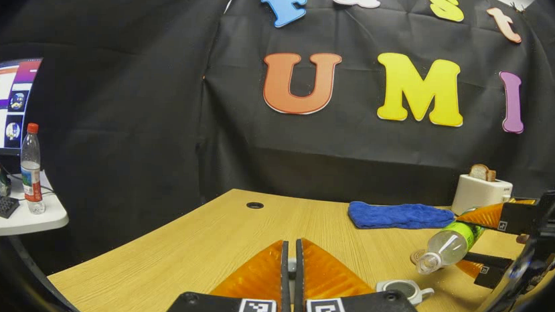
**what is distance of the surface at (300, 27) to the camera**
79.2 cm or so.

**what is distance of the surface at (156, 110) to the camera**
68.6 cm or so.

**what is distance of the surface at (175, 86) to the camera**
73.8 cm or so.

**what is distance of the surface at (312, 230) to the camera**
47.2 cm or so.

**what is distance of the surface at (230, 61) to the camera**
84.6 cm or so.

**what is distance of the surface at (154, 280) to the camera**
21.6 cm or so.

